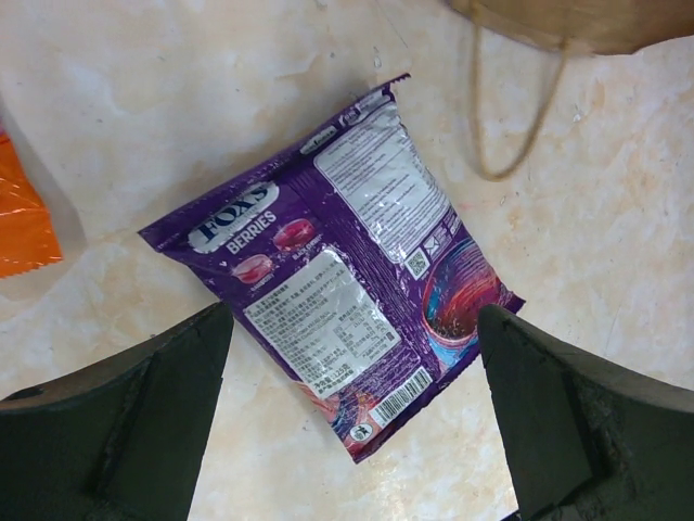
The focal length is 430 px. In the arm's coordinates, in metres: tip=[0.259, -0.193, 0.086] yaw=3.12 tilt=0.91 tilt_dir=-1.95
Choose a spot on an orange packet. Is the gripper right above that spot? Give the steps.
Orange packet: pixel (29, 246)
Where the gripper would land: (318, 301)
Error right in the picture ~ -0.109 m
Error up in the picture ~ 0.026 m
Picture right, in the arm's axes = (cos(yaw), sin(yaw)) = (cos(3.12), sin(3.12)) = (-1.000, 0.022)
Picture up, in the arm's axes = (-sin(yaw), cos(yaw)) = (-0.022, -1.000)
Move = error right * picture right + error up * picture up = -0.109 * (-1.000, 0.022) + 0.026 * (-0.022, -1.000) = (0.108, -0.028) m
Target = tip + move = (0.259, -0.193) + (0.108, -0.028) = (0.367, -0.221) m
Distance to move = sqrt(0.108**2 + (-0.028)**2) = 0.112 m
Lined up (within 0.02 m)? 0.112 >= 0.02, so no
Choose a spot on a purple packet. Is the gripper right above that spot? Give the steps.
Purple packet: pixel (336, 250)
Where the gripper would land: (318, 301)
Error right in the picture ~ 0.009 m
Error up in the picture ~ 0.023 m
Picture right, in the arm's axes = (cos(yaw), sin(yaw)) = (cos(3.12), sin(3.12)) = (-1.000, 0.022)
Picture up, in the arm's axes = (-sin(yaw), cos(yaw)) = (-0.022, -1.000)
Move = error right * picture right + error up * picture up = 0.009 * (-1.000, 0.022) + 0.023 * (-0.022, -1.000) = (-0.010, -0.023) m
Target = tip + move = (0.259, -0.193) + (-0.010, -0.023) = (0.249, -0.216) m
Distance to move = sqrt((-0.010)**2 + (-0.023)**2) = 0.025 m
Lined up (within 0.02 m)? 0.025 >= 0.02, so no
